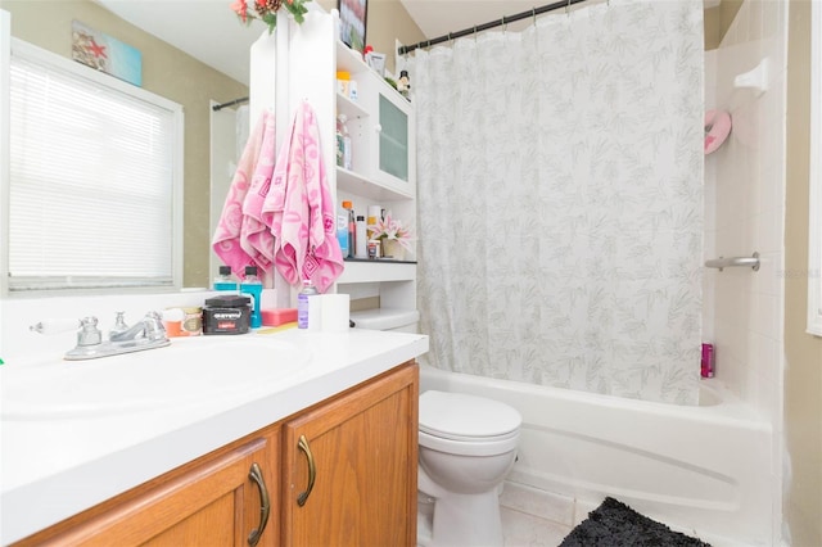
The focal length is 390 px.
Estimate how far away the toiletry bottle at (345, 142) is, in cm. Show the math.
Edge pixels: (343, 114), (344, 168)
Physical span ≈ 21.0 cm
Span in pixels = √((344 - 343)² + (168 - 114)²) = 54 px
Depth = focal length × physical span / span in pixels = 390 × 21.0 / 54 = 151.7 cm
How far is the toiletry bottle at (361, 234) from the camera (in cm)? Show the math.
Edge pixels: (361, 215), (361, 259)
Physical span ≈ 18.0 cm
Span in pixels = 259 - 215 = 44 px
Depth = focal length × physical span / span in pixels = 390 × 18.0 / 44 = 159.5 cm
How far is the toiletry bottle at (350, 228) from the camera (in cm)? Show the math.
Edge pixels: (347, 200), (353, 257)
Physical span ≈ 23.2 cm
Span in pixels = √((353 - 347)² + (257 - 200)²) = 57 px
Depth = focal length × physical span / span in pixels = 390 × 23.2 / 57 = 158.7 cm
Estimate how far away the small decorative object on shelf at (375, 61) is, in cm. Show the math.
Edge pixels: (367, 45), (384, 76)
Physical span ≈ 15.0 cm
Span in pixels = √((384 - 367)² + (76 - 45)²) = 35 px
Depth = focal length × physical span / span in pixels = 390 × 15.0 / 35 = 167.1 cm
